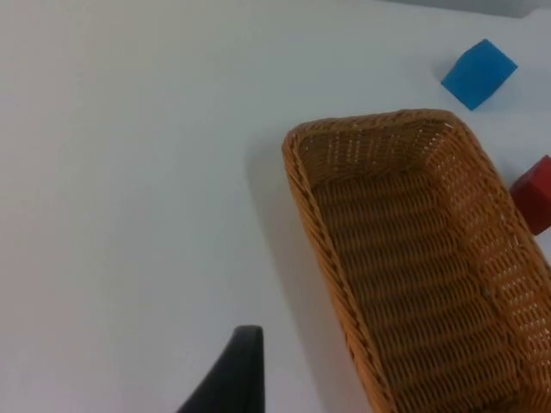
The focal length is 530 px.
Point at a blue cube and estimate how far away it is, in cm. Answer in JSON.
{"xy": [480, 70], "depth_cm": 58.4}
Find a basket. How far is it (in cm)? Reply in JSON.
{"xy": [435, 268], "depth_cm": 48.6}
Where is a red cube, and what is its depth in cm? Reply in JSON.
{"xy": [530, 191], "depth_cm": 52.3}
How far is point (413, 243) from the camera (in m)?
0.495
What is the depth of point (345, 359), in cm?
43.2
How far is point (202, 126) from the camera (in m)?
0.511
